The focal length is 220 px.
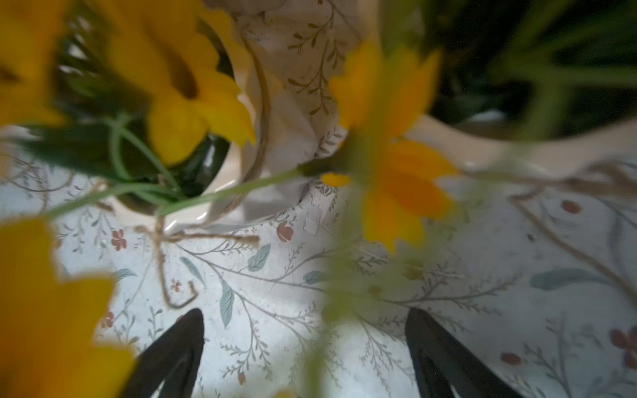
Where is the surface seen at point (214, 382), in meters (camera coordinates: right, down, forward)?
(-0.068, 0.126, 0.161)

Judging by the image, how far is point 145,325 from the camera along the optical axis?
7.11 inches

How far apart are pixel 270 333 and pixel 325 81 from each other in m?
0.16

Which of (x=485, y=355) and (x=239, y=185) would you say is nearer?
(x=239, y=185)

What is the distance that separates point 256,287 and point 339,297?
0.191ft

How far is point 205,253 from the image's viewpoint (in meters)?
0.17

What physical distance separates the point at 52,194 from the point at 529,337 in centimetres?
38.2

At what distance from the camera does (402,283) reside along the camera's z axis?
13.1 centimetres

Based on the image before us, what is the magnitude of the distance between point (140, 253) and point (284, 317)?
132mm

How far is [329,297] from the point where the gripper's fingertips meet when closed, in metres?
0.05

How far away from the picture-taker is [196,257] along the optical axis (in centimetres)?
17.0

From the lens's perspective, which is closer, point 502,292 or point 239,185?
point 239,185

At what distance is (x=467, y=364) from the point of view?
63 mm

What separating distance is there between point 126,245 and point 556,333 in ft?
0.95

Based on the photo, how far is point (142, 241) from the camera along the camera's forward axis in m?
0.18

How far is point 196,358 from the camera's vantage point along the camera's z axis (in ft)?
0.29

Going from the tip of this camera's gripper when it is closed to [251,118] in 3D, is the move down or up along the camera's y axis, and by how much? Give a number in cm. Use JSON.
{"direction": "up", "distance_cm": 7.5}

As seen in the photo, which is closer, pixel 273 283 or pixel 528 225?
pixel 528 225

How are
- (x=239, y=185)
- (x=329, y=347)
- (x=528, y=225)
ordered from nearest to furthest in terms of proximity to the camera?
(x=239, y=185) → (x=528, y=225) → (x=329, y=347)

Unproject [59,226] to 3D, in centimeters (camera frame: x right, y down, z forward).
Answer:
(-23.8, 2.8, 21.3)

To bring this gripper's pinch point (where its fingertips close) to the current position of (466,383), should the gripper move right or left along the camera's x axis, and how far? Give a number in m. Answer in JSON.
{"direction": "right", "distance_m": 0.042}

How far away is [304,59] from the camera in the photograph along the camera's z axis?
0.15m

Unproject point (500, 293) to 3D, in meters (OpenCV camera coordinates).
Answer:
(0.101, 0.048, 0.118)

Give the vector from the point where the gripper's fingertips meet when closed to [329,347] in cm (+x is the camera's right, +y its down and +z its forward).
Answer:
(1.3, 3.9, 4.6)

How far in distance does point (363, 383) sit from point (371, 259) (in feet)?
0.23

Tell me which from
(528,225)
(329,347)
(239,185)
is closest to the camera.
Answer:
(239,185)

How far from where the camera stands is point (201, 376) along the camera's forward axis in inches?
6.46
